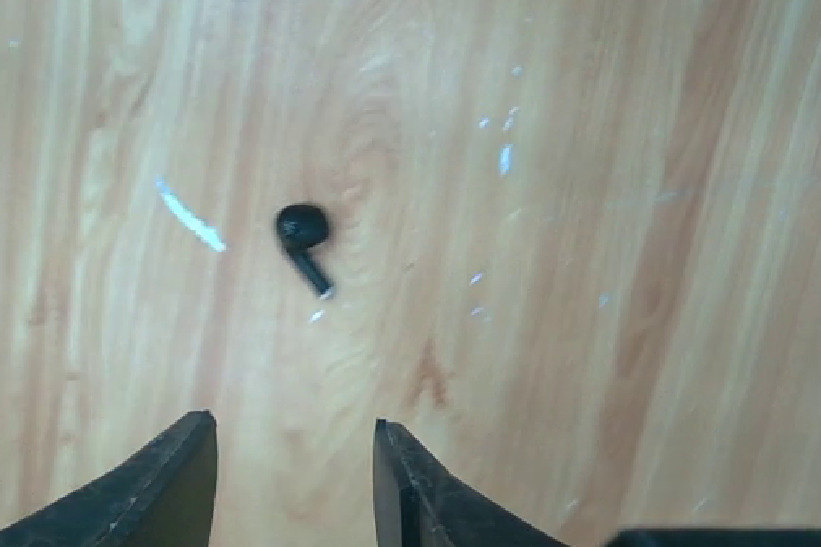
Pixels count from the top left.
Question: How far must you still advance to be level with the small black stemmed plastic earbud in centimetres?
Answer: 9.6cm in the pointing direction.

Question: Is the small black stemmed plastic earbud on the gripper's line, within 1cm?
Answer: Nope

